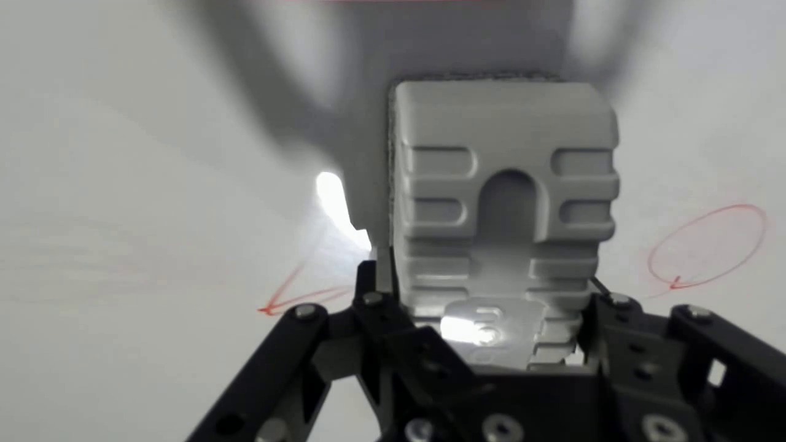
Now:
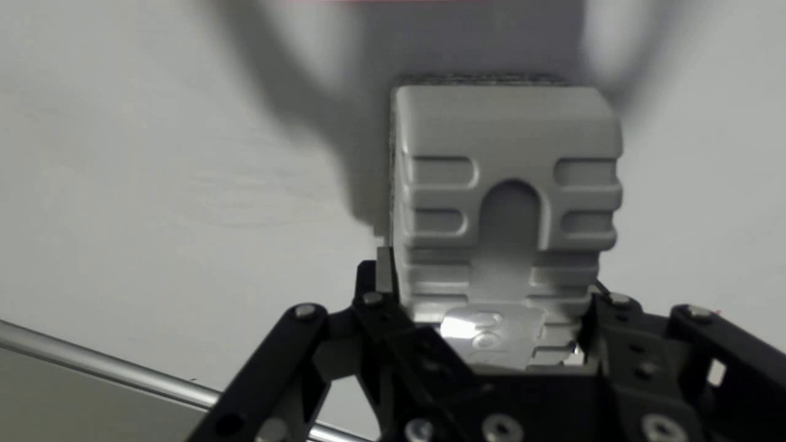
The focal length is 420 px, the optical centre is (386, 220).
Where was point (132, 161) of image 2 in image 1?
out of view
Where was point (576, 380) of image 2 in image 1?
on the gripper
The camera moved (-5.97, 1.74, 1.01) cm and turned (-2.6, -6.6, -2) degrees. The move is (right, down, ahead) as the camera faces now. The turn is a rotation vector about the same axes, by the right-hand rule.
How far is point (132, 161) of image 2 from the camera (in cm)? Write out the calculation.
In image 1: out of view, so can't triangulate
Depth by eye: about 14.9 cm
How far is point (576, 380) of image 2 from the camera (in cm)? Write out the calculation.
In image 1: it moves with the camera, so can't triangulate
Depth by eye: about 9.2 cm
